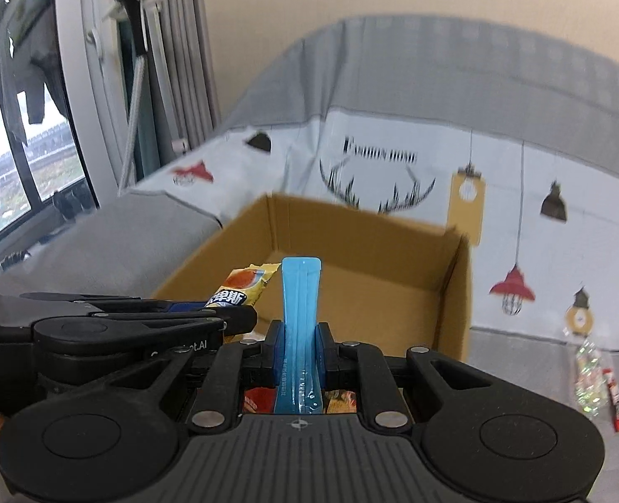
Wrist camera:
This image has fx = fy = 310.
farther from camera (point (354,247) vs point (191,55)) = point (191,55)
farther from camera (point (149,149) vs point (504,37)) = point (149,149)
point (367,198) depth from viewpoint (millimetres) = 480
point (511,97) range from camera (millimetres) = 409
